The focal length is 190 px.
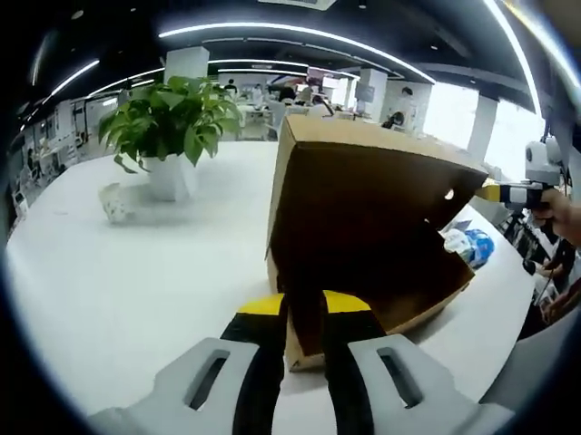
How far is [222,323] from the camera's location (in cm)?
20.9

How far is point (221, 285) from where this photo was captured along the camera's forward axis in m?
0.258

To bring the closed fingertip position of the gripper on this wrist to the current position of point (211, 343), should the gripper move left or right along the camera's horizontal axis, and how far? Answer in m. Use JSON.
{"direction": "left", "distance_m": 0.031}

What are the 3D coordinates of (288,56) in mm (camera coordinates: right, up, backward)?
(-338, 5021, -4766)

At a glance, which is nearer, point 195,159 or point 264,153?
point 195,159

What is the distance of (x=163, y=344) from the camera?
0.511ft

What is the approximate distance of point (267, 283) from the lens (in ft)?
0.905

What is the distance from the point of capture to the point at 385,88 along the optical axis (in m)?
5.230

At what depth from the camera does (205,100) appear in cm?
36.1

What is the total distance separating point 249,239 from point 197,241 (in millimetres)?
101

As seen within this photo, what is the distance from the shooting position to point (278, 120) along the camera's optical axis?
2345mm

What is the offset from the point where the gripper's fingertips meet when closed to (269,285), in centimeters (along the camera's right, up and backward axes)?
(-4.2, -6.2, -14.8)

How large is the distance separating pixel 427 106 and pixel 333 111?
161.19 inches

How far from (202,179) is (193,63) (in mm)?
5108

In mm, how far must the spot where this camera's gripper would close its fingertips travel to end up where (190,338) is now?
185

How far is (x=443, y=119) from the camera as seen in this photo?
3757mm

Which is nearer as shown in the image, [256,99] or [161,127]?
[161,127]

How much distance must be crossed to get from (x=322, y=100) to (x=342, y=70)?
4349 millimetres

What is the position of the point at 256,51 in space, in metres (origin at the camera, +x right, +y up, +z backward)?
(-1.294, 4.911, -4.285)

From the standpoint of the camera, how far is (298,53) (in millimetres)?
4484

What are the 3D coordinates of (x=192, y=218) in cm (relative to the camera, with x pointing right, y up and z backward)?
(-23.3, -1.7, -37.5)

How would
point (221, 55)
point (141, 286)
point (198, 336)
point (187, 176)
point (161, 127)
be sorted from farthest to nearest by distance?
point (221, 55), point (187, 176), point (161, 127), point (141, 286), point (198, 336)

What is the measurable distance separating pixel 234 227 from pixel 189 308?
19.3 centimetres

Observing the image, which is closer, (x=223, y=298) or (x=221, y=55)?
(x=223, y=298)

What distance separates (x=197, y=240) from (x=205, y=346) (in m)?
0.315

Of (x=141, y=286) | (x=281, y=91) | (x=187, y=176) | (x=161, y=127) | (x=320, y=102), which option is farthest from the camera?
(x=320, y=102)

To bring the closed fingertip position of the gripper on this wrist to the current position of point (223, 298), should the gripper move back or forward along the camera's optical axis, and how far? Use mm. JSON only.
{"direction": "forward", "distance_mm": 116}
